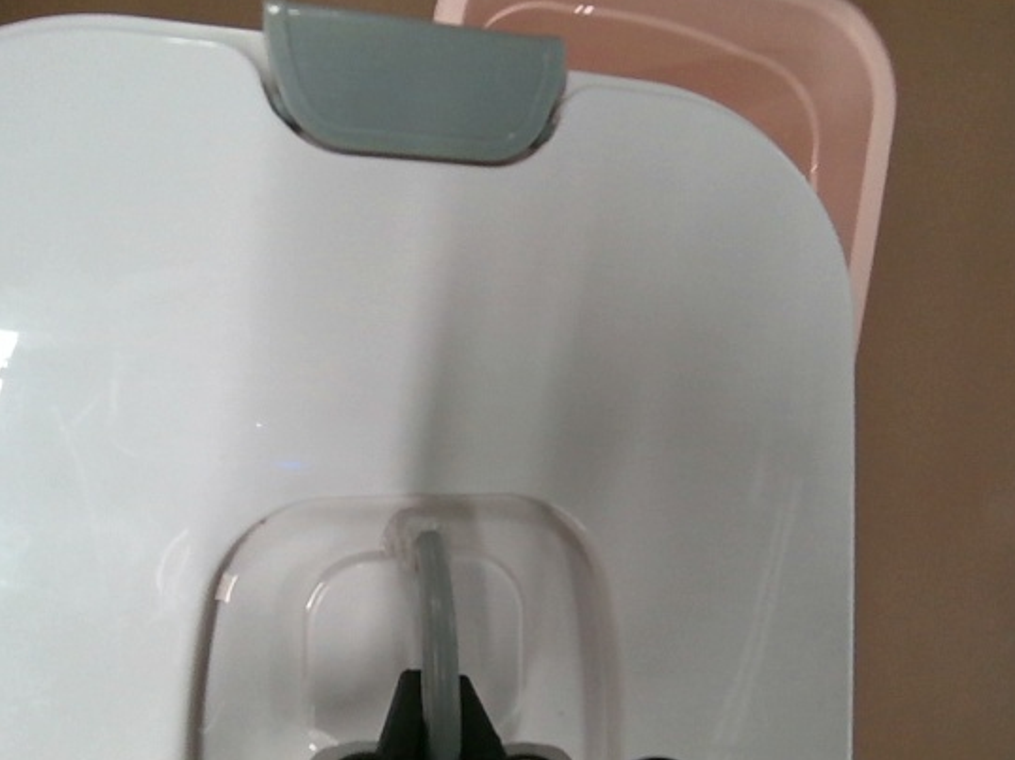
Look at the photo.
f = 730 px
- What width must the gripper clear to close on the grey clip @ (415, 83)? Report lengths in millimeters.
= 30
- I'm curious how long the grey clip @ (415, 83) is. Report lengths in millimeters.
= 66
